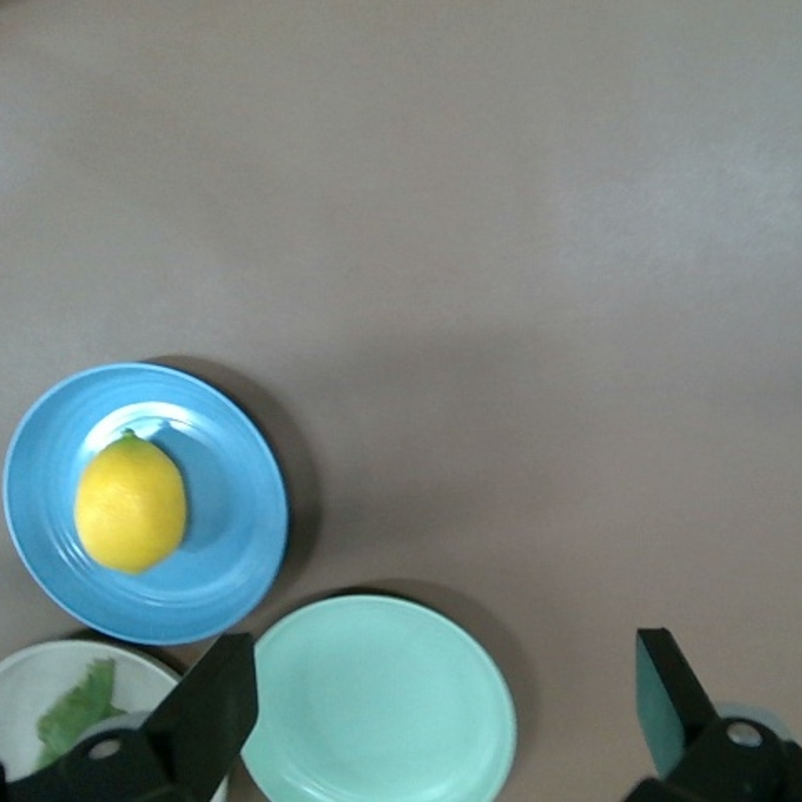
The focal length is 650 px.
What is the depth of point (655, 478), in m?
0.43
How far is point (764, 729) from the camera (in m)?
0.10
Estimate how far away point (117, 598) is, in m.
0.46
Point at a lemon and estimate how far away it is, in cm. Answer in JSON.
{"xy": [131, 503], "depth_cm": 39.3}
